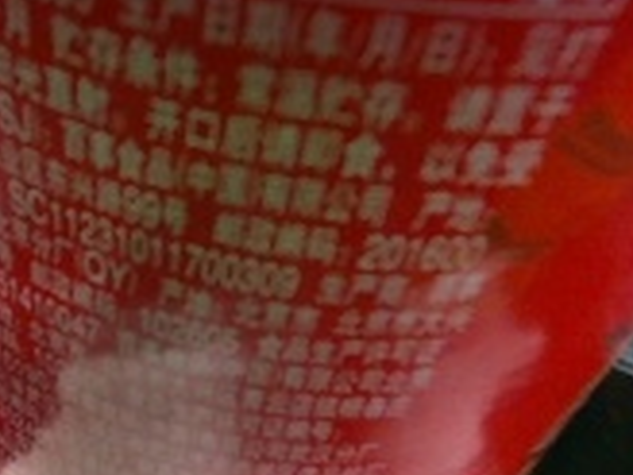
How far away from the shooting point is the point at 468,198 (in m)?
0.046

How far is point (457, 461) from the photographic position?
6.5 cm

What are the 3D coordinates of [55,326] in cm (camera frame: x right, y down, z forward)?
(-1.7, 0.6, 5.3)

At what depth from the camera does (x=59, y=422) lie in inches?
2.32

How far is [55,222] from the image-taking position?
0.155 ft

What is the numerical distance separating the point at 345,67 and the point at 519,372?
0.092ft

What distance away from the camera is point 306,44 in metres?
0.039

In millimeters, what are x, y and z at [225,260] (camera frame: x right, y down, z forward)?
(-5, 1, 47)

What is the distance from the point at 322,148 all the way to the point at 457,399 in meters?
0.024

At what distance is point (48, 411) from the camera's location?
0.192 feet

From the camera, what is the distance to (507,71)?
0.041 metres

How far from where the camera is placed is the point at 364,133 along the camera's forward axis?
0.043 metres

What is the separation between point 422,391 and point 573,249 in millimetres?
13

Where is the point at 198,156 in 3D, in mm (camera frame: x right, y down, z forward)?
(-6, -4, 43)

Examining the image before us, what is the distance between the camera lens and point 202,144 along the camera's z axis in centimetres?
4.3

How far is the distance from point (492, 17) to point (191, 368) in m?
0.027

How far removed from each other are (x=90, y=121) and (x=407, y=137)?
16 mm
